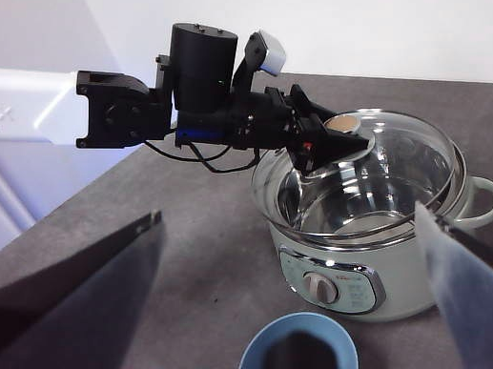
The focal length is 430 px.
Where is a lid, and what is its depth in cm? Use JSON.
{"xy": [363, 194], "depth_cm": 59.8}
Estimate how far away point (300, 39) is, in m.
1.02
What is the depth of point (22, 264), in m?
0.74
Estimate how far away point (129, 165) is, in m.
0.93
